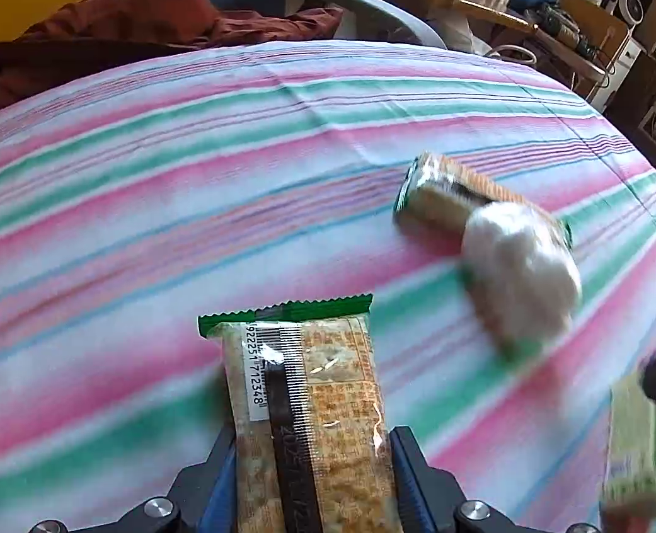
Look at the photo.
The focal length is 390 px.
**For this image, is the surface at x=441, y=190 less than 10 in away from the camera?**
yep

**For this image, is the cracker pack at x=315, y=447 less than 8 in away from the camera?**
yep

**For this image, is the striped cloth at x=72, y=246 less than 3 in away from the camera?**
nope

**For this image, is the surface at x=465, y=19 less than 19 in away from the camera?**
nope

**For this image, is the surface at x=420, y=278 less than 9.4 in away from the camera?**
yep

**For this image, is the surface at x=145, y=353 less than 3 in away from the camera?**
nope

